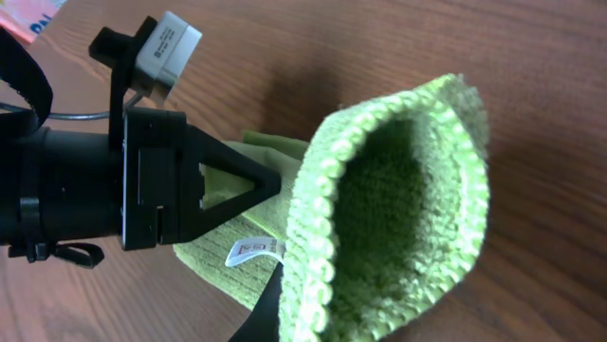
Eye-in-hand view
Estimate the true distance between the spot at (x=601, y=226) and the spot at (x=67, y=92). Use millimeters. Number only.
582
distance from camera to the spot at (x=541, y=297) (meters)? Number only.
0.160
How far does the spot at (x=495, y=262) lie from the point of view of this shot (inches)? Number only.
6.8
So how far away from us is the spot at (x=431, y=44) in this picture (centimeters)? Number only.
24.0
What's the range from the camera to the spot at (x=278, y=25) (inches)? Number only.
12.5
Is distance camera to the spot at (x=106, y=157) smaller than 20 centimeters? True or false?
true
